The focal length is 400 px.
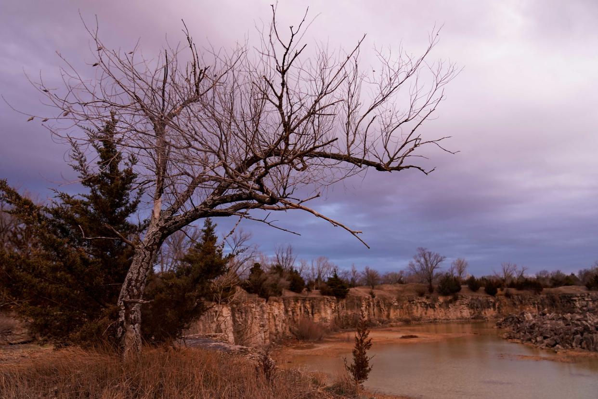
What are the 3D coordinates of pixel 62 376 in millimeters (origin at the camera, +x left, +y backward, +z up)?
(2762, -4719, -2064)

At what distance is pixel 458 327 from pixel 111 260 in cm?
3542

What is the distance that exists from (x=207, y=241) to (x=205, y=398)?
5894mm

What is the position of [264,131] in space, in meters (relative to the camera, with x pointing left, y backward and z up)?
(0.44, -5.10, 0.86)

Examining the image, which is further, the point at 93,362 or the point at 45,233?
the point at 45,233

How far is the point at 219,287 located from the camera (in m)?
13.1

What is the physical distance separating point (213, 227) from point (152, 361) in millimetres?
7433

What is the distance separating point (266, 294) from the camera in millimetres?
26094

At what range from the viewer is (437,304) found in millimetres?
45156

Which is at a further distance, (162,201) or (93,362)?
(162,201)

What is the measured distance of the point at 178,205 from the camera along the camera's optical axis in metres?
5.84

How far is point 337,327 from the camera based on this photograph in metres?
34.4

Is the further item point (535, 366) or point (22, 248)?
point (535, 366)

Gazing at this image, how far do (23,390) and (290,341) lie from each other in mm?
23477

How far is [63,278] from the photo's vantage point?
6.66 m

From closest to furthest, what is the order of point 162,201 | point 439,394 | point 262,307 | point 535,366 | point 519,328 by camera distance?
1. point 162,201
2. point 439,394
3. point 535,366
4. point 262,307
5. point 519,328

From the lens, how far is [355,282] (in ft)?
194

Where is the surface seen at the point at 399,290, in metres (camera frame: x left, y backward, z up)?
(-12.15, -48.84, -11.05)

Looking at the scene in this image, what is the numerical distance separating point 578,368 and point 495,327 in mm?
20918

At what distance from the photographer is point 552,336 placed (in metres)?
23.3

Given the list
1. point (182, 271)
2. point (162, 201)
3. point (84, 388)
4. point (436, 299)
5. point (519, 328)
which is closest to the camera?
point (84, 388)

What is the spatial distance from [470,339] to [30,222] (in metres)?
27.1

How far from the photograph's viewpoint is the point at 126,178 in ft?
26.3
